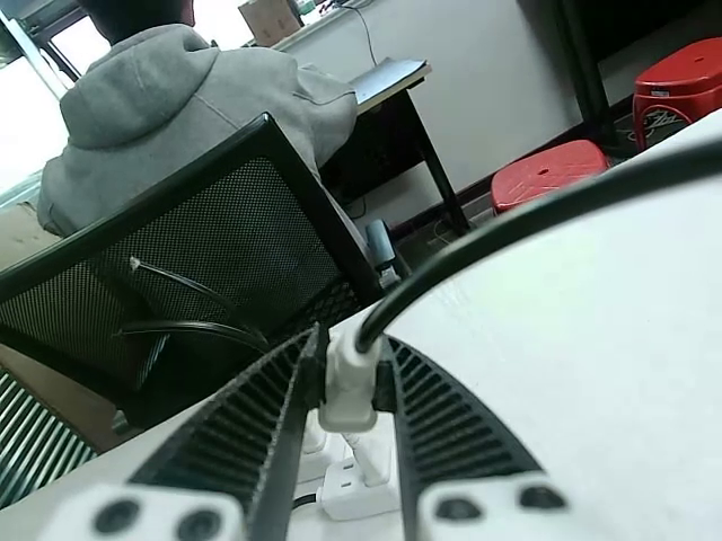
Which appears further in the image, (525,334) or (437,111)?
(437,111)

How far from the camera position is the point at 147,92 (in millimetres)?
707

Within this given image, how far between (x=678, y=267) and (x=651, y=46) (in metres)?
2.460

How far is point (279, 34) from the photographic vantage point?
2.183 m

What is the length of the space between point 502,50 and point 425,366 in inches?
97.63

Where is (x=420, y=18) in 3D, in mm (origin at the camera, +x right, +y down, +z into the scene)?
(211, -1088, 2201)

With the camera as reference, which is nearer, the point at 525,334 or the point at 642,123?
the point at 525,334

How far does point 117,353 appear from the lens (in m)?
0.804

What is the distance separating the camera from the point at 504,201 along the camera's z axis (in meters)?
1.384

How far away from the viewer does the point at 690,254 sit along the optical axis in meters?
0.339

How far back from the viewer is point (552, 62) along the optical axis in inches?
92.78

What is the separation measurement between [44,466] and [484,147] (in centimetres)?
213.0

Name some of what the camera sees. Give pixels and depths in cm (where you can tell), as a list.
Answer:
- thick black cable (530, 220)
- white two-prong plug (348, 388): 12.5 cm
- mesh chair (191, 271)

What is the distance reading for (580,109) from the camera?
239.3cm

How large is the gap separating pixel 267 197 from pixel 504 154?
2075 millimetres

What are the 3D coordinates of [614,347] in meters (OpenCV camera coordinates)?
(0.145, 0.046, 0.306)

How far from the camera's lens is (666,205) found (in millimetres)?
397

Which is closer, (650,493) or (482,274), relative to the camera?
(650,493)
